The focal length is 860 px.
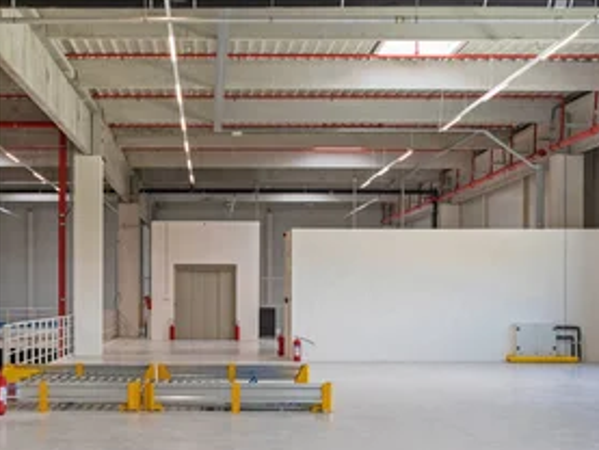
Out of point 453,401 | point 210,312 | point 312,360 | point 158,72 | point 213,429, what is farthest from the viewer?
point 210,312

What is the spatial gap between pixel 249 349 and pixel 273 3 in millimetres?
13838

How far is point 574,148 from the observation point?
21.5 meters

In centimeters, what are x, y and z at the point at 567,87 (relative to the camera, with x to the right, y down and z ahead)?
(539, -278, 1837)

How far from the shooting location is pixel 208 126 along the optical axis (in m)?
22.3

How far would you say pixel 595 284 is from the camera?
20902 millimetres

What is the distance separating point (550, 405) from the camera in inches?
502

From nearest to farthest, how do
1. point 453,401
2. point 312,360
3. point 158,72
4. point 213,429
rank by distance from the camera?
point 213,429 → point 453,401 → point 158,72 → point 312,360

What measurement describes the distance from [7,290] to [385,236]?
19.6 metres

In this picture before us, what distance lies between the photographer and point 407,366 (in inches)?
750

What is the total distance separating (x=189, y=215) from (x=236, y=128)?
41.9 ft

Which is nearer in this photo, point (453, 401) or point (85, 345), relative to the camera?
point (453, 401)

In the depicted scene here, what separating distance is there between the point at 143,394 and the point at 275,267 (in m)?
23.5

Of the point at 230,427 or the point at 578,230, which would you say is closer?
the point at 230,427

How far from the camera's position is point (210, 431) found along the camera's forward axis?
975cm

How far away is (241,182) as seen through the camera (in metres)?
31.8

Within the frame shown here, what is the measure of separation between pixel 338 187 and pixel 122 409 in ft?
70.7

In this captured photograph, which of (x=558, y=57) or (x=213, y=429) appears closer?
(x=213, y=429)

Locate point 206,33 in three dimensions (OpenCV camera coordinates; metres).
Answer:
(-1.52, -3.10, 13.96)

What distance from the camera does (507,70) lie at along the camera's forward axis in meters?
18.2

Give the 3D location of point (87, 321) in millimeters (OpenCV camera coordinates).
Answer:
(-5238, 2377, 20694)

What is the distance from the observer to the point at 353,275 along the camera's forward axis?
2061cm

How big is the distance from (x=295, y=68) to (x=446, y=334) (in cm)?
759
